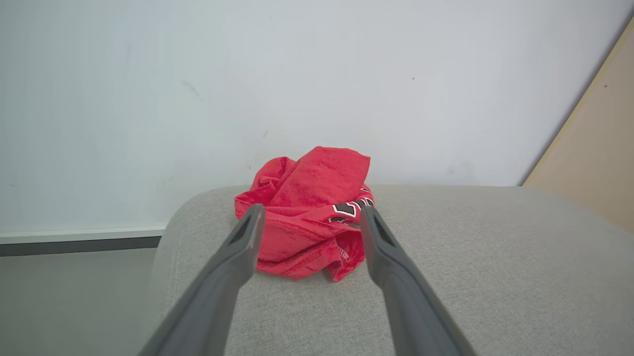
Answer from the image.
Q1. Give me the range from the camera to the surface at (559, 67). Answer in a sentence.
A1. In camera coordinates, the surface at (559, 67) has a depth of 29.8 inches.

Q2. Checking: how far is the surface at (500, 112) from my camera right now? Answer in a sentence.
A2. Relative to the camera, the surface at (500, 112) sits at a depth of 31.1 inches.

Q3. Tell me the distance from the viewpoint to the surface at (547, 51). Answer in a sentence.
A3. The distance from the camera to the surface at (547, 51) is 27.8 inches.

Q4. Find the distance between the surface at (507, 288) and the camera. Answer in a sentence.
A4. Seen from the camera, the surface at (507, 288) lies at a depth of 10.3 inches.

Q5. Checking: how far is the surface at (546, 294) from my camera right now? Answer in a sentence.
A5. From the lens, the surface at (546, 294) is about 10.2 inches away.

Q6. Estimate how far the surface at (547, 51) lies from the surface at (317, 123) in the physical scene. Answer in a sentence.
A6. Measured point to point, the surface at (317, 123) and the surface at (547, 51) are 30.7 inches apart.

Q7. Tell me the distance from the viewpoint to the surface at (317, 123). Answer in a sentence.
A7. The camera is separated from the surface at (317, 123) by 24.1 inches.

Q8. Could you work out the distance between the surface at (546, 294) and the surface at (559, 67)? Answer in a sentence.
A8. The surface at (546, 294) and the surface at (559, 67) sit about 36.7 inches from each other.

